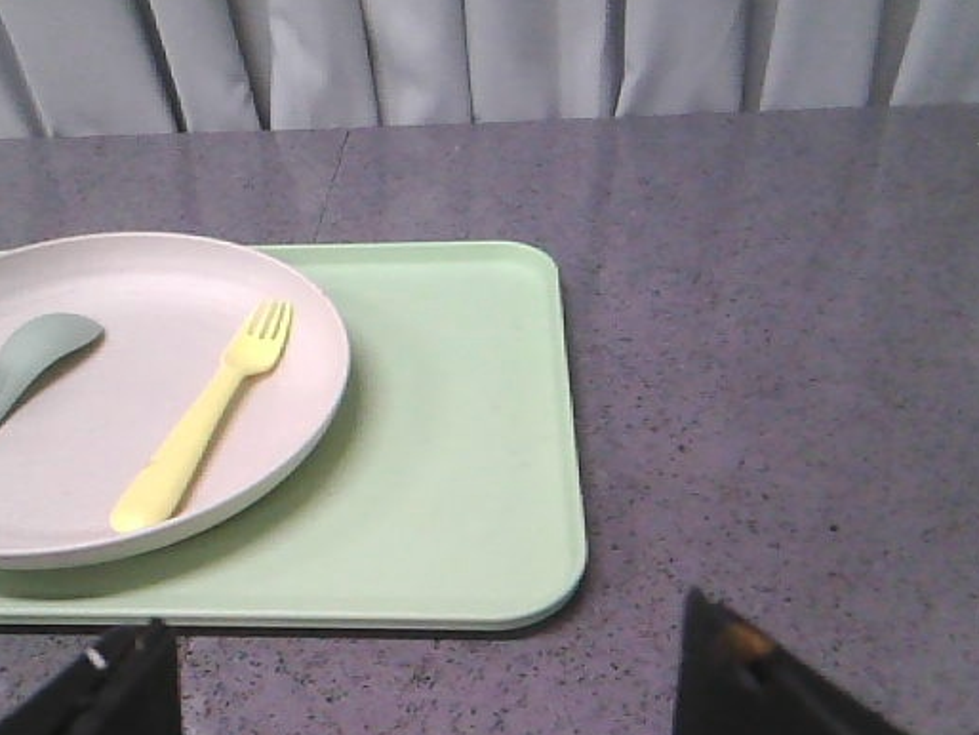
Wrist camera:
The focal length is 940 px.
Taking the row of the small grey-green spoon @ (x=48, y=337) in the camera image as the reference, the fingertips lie below it.
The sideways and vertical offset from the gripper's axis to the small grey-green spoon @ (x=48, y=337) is 178 mm to the left and 48 mm down.
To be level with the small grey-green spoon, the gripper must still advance 346 mm.
